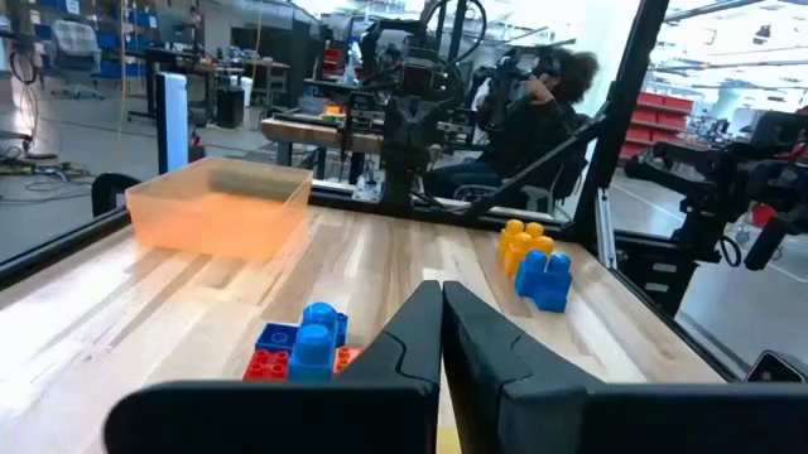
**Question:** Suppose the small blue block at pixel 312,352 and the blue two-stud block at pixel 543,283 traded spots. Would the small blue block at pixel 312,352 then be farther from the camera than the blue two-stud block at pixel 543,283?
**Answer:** Yes.

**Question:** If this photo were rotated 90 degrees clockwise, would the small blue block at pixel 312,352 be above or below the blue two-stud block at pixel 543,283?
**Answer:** Above.

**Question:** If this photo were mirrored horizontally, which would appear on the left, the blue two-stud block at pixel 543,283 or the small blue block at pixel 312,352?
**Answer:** The blue two-stud block.

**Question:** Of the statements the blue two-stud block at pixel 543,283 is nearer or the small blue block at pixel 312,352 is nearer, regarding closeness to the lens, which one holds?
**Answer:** The small blue block is nearer.

